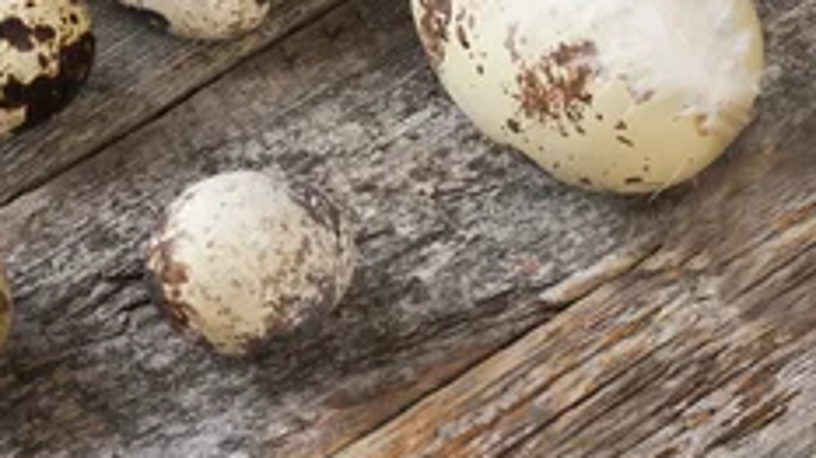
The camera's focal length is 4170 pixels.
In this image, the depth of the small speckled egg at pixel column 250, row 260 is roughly 25.2 in.
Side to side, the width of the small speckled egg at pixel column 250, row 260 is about 1.1 in.
